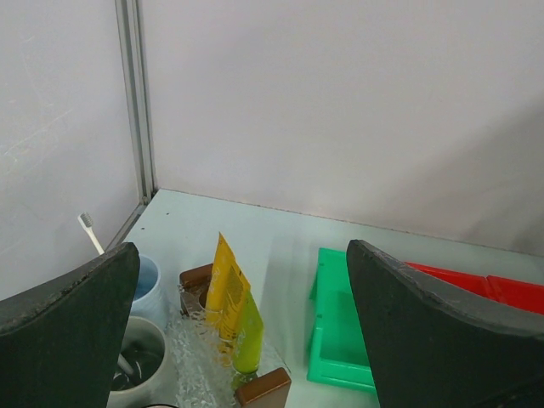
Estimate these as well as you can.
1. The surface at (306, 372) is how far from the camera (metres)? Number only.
0.474
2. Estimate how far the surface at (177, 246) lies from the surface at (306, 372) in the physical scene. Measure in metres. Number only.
0.299
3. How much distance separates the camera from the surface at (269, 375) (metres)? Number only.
0.383
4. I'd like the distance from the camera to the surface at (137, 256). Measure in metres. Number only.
0.144
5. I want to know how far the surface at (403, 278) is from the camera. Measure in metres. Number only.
0.103
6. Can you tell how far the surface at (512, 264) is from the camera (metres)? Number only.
0.702
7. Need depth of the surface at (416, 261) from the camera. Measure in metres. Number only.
0.677
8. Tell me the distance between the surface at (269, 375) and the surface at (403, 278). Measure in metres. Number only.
0.325
